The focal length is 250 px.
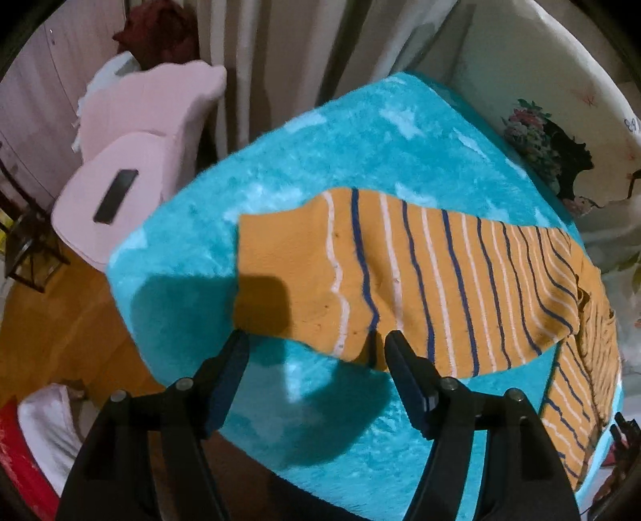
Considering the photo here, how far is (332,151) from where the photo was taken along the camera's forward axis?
0.595 ft

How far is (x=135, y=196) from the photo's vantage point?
0.440m

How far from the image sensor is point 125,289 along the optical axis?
0.125 meters

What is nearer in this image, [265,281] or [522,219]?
[265,281]

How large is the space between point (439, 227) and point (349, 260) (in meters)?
0.082

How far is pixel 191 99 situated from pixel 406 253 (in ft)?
1.640

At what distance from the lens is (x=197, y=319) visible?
0.418ft

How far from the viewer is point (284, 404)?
11.9cm

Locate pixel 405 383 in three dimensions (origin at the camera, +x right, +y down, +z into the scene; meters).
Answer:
(0.034, 0.045, 0.084)

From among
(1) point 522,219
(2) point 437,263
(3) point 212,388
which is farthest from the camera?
(1) point 522,219

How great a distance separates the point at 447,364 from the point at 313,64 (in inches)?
19.59

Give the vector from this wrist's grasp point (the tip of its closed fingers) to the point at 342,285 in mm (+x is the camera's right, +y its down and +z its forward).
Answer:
(14, -25, 6)

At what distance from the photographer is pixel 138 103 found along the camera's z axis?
472mm

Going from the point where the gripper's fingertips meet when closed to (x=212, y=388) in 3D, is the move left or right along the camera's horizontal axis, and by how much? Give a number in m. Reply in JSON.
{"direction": "left", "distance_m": 0.035}

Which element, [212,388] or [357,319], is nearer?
[212,388]

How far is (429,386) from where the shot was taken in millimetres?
70

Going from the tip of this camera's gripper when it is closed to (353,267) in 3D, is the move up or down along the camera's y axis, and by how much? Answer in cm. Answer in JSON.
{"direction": "up", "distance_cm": 3.5}

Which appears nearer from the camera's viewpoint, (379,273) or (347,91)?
(379,273)

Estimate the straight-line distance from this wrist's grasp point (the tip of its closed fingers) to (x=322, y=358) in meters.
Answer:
0.016

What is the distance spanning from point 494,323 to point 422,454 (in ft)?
0.365

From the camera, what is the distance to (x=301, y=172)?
171mm

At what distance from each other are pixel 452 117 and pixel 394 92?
9.7 cm

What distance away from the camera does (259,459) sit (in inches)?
4.27

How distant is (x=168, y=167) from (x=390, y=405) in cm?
53.9

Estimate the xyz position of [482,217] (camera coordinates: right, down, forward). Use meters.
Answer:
(0.160, -0.049, 0.197)

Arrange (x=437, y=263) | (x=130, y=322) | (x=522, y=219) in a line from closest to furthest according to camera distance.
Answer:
(x=130, y=322), (x=437, y=263), (x=522, y=219)

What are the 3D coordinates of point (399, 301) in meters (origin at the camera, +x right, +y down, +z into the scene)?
(0.049, 0.020, 0.141)
